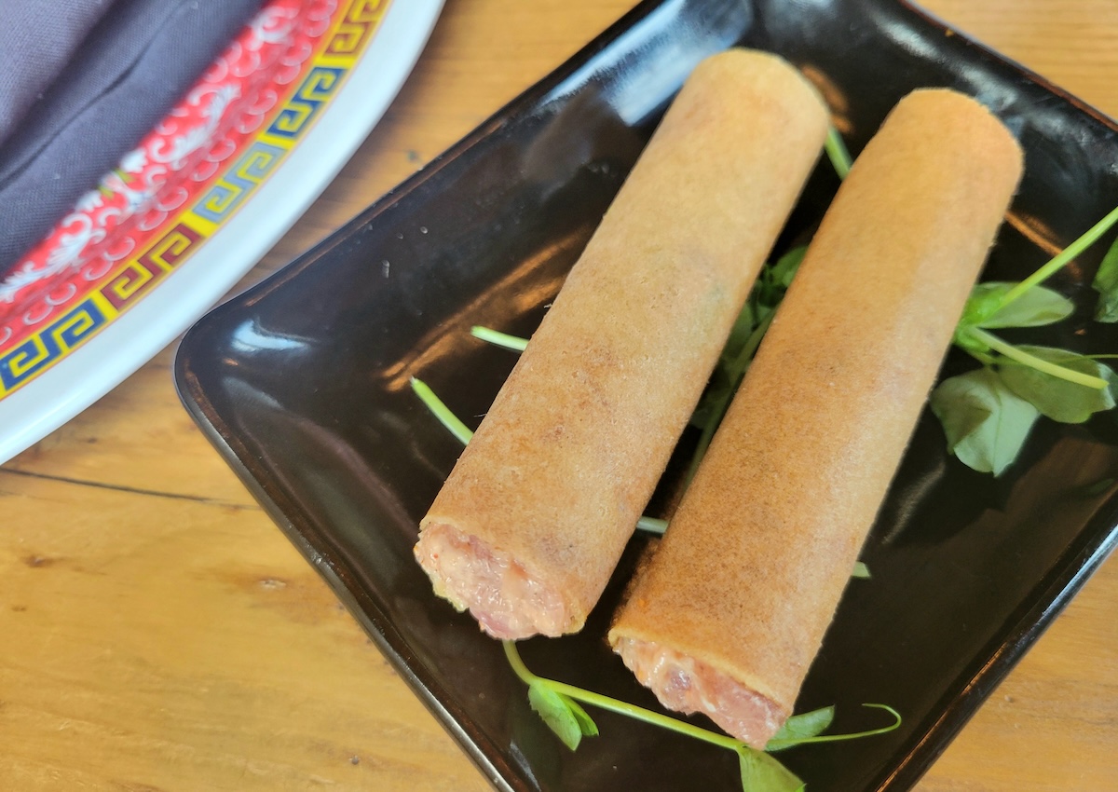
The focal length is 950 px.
Can you tell how far the pink raw fish filling located at (701, 691) is from the camera, in cm?
Answer:
13.7
Do you know how wide the spring roll located at (820, 421) is, in cm?
Answer:
2.7
Measure longest side of the pink raw fish filling located at (701, 691). I need it in cm.
Answer:
2.6
Check the length of the spring roll located at (820, 421). I need it in cm.
Answer:
10.6
